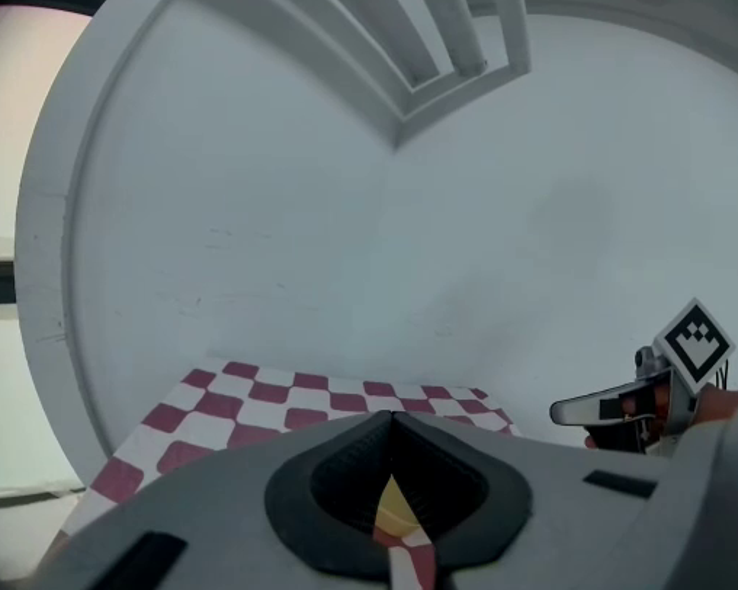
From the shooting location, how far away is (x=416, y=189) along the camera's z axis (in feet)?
2.67

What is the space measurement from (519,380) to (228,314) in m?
0.89

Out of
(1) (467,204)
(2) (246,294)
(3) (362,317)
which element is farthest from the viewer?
(3) (362,317)

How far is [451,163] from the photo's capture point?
73.0 centimetres

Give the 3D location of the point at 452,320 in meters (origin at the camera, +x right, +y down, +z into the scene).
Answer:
(0.290, 0.088, 0.726)

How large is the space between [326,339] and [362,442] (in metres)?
0.80

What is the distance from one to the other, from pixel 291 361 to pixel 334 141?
2.481ft

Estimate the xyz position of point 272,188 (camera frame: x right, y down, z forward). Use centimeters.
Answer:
(-26.4, -28.9, 54.8)

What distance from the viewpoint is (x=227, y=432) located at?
304mm

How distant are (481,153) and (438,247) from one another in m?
0.39

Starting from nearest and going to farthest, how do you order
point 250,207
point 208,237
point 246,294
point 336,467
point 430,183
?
1. point 336,467
2. point 208,237
3. point 250,207
4. point 246,294
5. point 430,183

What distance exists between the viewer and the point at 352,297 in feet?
3.00

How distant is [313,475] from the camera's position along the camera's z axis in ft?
0.18

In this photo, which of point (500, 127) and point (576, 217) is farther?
point (500, 127)

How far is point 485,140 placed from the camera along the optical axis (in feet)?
2.13

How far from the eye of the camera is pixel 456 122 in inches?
27.94

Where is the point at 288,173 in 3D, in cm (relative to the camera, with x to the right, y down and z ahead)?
(-23.1, -34.2, 56.8)

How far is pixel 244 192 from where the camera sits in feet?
1.62

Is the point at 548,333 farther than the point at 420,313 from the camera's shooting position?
No

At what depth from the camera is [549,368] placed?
531 mm

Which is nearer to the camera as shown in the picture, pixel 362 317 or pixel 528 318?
pixel 528 318

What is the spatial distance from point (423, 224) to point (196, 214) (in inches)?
27.76

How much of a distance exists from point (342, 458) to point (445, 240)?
0.78 m
